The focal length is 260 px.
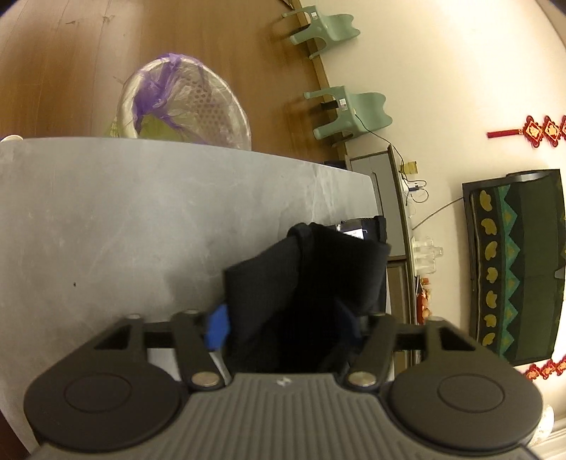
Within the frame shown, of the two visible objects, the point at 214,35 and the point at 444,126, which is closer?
the point at 214,35

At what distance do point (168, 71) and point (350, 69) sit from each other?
5.944 feet

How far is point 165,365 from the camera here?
12.0 cm

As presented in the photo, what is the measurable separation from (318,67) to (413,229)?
143.7 centimetres

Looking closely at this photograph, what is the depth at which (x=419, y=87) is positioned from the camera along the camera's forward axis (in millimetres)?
1461

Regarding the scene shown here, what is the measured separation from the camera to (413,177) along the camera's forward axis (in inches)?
63.29

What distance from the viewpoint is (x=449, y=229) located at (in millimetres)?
1556

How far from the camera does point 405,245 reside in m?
1.412

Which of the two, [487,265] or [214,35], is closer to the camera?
[214,35]

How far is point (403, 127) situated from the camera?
1.587m

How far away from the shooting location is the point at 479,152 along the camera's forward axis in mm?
1357

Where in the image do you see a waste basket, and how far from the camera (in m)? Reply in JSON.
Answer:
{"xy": [184, 103], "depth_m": 0.449}

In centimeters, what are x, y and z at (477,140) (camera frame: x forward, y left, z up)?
(134.4, -130.2, 68.1)

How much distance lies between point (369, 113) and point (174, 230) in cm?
175.8

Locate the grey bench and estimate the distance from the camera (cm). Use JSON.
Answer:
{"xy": [123, 219], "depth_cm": 11.7}

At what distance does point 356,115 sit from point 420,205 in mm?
741

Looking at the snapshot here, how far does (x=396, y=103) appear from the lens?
157.0cm

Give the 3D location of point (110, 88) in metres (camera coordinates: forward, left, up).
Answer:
(0.492, 0.456, 0.399)

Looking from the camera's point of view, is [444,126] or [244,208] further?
[444,126]
